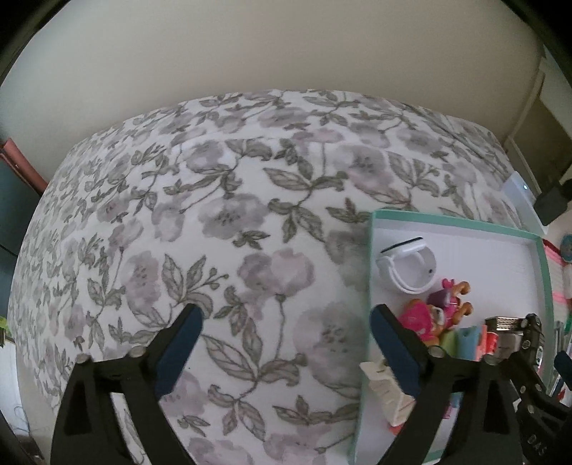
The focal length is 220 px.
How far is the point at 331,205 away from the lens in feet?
0.727

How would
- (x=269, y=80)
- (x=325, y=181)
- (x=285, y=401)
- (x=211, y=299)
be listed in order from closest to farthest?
1. (x=285, y=401)
2. (x=211, y=299)
3. (x=325, y=181)
4. (x=269, y=80)

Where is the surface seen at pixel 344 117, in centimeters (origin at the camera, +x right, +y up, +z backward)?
(8.9, 19.2, -28.3)

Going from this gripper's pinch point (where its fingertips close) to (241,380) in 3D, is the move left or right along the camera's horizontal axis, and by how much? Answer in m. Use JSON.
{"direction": "left", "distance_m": 0.038}

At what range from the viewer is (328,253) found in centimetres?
20.1

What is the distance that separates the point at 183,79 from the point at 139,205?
32.0cm

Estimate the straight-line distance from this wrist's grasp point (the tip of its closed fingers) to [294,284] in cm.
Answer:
6.3

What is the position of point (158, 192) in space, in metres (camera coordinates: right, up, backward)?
(-0.174, 0.073, -0.259)

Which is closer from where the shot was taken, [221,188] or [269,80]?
[221,188]

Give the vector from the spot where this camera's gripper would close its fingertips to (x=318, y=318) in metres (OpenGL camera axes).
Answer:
(0.029, -0.027, -0.048)

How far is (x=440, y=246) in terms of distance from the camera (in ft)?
0.612

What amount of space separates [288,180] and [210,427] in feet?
0.889

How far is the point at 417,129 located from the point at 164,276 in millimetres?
406

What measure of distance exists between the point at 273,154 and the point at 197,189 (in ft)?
0.341

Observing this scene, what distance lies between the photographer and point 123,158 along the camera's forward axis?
1.044 ft

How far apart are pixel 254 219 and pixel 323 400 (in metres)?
0.184

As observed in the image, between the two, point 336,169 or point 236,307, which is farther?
point 336,169

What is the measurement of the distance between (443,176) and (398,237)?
0.406ft

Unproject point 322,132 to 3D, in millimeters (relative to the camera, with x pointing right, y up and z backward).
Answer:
(51, 156, -271)

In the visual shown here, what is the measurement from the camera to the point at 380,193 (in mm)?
223

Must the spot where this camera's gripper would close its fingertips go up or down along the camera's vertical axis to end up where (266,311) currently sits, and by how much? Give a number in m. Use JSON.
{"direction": "down", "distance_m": 0.023}

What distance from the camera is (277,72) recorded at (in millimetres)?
328

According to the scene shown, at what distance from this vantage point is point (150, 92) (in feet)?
1.179

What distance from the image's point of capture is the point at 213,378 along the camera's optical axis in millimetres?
164

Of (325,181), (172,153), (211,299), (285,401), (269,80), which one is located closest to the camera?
(285,401)

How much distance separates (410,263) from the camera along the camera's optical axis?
0.184 metres

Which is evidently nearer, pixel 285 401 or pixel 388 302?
pixel 285 401
